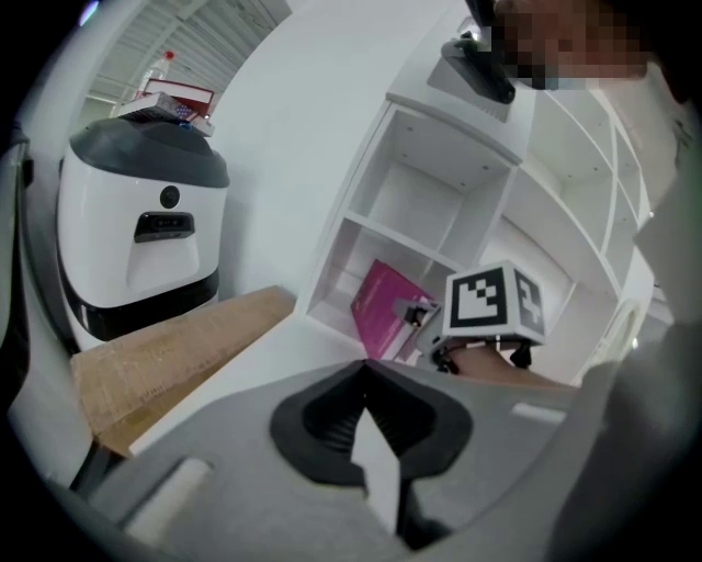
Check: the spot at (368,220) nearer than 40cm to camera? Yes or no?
yes
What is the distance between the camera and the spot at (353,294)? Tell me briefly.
Roughly 57.5cm from the viewpoint.
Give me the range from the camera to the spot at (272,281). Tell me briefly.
Depth: 64.8cm.
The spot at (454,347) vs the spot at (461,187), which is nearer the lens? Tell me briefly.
The closer one is the spot at (454,347).
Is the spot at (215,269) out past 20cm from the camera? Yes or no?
yes
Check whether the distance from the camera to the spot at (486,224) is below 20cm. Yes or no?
no
